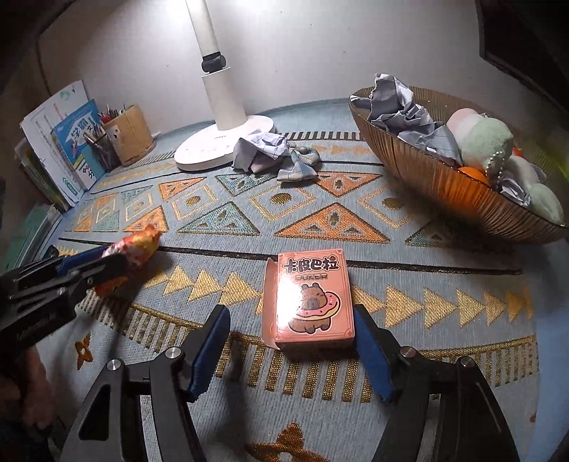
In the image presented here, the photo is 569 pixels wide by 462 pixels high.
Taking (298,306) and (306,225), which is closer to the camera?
(298,306)

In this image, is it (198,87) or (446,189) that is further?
(198,87)

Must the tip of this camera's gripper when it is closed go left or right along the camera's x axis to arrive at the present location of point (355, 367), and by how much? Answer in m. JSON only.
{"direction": "right", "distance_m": 0.036}

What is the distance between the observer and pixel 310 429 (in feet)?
0.28

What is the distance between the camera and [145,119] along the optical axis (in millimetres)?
349

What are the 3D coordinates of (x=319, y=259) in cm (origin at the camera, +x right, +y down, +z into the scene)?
(1.9, 0.5, 12.6)

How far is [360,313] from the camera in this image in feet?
0.34

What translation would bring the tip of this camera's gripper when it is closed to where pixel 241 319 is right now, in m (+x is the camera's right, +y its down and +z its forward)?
(-0.030, 0.006, 0.004)

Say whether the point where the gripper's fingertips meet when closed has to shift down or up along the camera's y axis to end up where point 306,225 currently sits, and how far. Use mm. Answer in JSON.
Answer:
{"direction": "up", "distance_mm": 58}

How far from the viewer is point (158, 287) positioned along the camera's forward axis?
157 millimetres

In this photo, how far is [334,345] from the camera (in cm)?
10.5

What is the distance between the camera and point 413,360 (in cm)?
6.7

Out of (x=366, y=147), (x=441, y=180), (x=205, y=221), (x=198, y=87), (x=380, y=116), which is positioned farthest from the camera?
(x=198, y=87)

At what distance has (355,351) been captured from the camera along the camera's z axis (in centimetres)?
11.0

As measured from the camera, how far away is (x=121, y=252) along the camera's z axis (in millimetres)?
138

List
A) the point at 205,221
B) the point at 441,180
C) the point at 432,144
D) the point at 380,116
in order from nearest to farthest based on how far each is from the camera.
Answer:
the point at 441,180 < the point at 432,144 < the point at 380,116 < the point at 205,221

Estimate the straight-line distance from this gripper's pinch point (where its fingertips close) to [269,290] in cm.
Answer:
2.1

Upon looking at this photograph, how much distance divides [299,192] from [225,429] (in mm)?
194

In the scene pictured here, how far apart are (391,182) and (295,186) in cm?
9.5

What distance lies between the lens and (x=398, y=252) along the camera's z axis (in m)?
0.14

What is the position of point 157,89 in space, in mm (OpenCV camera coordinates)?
(-270, -339, 301)

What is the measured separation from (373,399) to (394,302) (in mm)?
60

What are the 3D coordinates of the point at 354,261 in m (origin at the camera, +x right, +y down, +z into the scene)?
(0.046, 0.006, 0.146)

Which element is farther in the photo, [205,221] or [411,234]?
[205,221]

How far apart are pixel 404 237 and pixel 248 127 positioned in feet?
0.87

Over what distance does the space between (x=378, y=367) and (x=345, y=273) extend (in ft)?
0.19

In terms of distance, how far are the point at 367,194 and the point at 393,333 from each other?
123 mm
